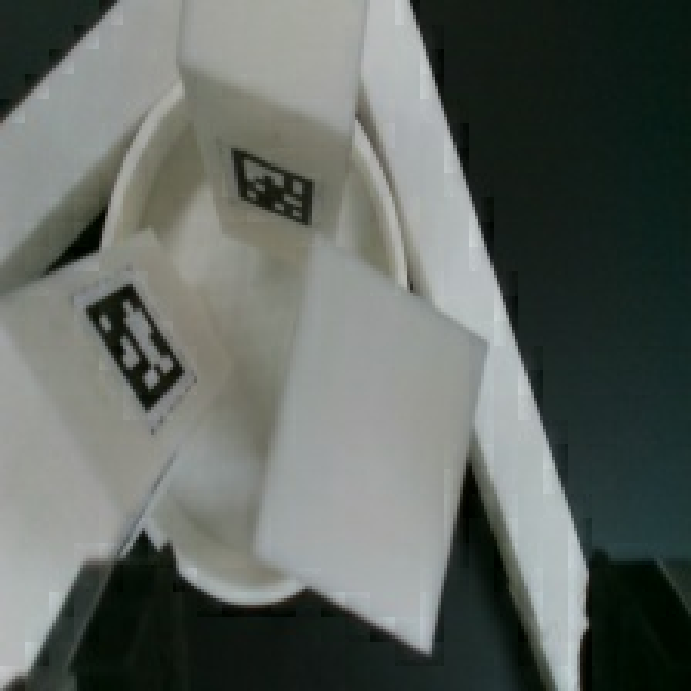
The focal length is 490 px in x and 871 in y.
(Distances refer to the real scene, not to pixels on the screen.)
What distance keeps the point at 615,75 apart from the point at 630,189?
26 mm

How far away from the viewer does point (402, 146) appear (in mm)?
156

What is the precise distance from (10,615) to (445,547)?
84 millimetres

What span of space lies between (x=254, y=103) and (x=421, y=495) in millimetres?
54

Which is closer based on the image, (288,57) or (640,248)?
(288,57)

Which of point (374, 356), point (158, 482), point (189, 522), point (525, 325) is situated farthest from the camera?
point (525, 325)

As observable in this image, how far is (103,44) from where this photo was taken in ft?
0.49

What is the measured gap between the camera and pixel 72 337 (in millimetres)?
105

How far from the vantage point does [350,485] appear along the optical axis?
0.289 ft

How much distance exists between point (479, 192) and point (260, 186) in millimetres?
98

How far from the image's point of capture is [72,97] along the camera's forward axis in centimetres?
14.9

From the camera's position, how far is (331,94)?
9.4 centimetres

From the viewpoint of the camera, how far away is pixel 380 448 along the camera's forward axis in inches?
3.48

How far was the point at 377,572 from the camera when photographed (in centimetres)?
8.9

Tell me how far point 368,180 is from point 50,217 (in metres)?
0.10

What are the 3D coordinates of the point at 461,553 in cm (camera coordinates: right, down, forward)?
(4.5, 4.8, 19.6)

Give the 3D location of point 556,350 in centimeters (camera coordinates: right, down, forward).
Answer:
(8.2, 0.2, 19.4)

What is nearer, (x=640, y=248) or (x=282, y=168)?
(x=282, y=168)

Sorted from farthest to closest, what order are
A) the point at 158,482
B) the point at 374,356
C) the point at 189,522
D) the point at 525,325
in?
the point at 525,325 → the point at 189,522 → the point at 158,482 → the point at 374,356

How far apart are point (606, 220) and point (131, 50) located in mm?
175

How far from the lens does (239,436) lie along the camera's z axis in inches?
7.03

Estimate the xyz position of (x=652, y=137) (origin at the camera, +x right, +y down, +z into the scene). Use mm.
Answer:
(119, -45, 193)

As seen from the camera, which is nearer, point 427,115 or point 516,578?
point 427,115
